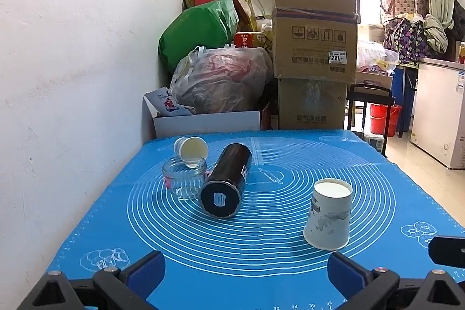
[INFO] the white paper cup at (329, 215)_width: 5.5 cm
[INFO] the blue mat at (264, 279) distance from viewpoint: 30.2 cm
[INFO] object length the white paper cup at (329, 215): 9.7 cm
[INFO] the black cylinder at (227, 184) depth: 38.7 cm
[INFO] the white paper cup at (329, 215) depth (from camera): 31.6 cm
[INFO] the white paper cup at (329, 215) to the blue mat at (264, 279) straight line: 11.2 cm
